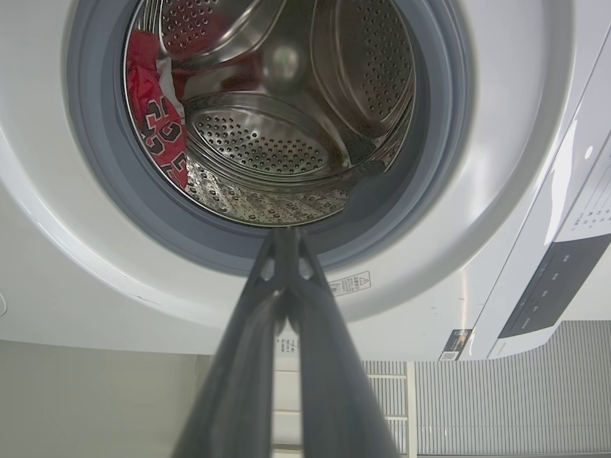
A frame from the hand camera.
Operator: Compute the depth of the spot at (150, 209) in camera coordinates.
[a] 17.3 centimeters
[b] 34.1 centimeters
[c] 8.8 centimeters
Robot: [b]
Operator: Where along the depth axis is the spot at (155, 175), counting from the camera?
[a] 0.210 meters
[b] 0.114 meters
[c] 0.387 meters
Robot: [c]
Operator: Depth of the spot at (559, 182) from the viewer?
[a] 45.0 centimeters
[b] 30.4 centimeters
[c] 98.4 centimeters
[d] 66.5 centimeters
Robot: [b]
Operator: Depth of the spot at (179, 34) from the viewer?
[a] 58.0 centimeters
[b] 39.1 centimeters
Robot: [a]
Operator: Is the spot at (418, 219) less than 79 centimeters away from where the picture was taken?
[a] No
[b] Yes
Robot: [b]
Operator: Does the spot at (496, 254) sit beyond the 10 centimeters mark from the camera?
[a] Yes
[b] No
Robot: [a]
